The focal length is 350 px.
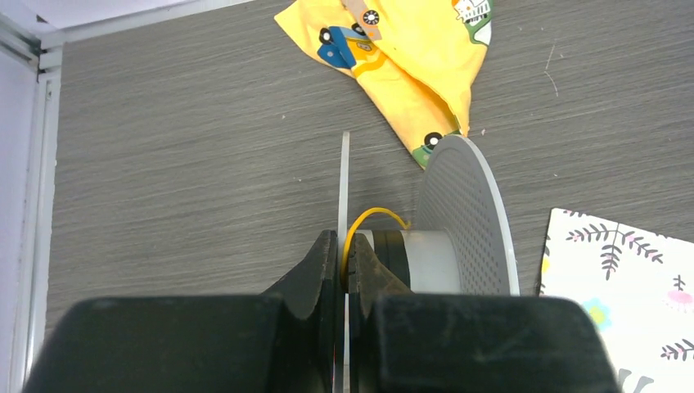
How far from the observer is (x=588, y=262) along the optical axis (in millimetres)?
301

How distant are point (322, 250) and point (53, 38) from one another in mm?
552

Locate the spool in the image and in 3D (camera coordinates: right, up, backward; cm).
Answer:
(468, 214), at (6.1, -0.8, -17.7)

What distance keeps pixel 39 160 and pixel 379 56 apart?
409mm

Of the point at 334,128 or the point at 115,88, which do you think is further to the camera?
the point at 115,88

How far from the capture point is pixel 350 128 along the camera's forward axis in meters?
0.361

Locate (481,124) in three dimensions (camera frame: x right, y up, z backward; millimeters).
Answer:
(131, 73, -343)

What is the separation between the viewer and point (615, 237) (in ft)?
0.997

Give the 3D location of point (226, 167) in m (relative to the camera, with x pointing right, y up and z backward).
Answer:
(-0.126, 0.033, -0.370)

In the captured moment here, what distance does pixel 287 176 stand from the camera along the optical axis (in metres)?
0.358

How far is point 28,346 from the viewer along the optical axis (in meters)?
0.360

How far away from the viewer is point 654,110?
0.324 meters

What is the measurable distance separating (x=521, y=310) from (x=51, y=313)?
470mm

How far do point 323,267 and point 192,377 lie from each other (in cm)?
7.3

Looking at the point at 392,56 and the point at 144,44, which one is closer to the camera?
the point at 392,56

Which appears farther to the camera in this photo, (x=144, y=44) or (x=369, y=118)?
(x=144, y=44)

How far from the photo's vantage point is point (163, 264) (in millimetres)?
355

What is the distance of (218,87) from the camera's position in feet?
1.288
